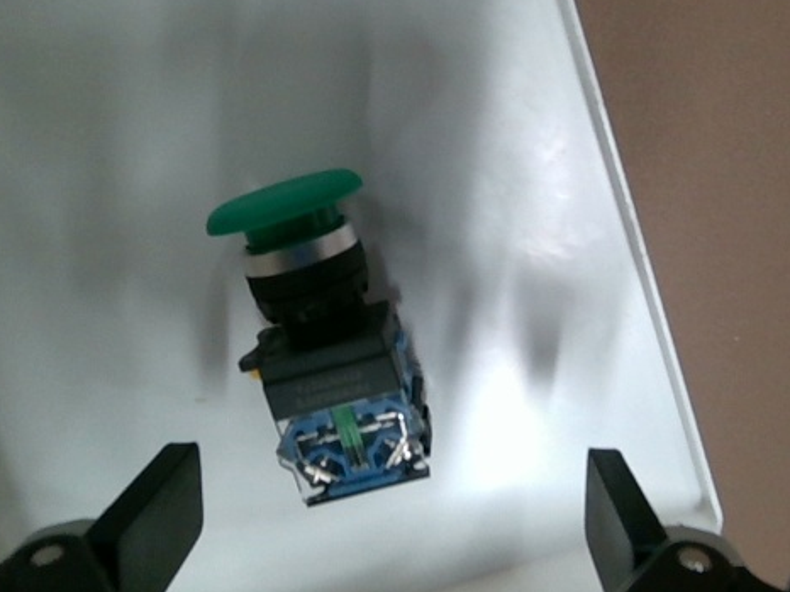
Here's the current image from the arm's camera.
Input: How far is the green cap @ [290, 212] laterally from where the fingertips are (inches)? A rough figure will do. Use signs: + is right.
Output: -1
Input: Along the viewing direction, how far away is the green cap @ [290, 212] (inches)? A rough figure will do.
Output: 6
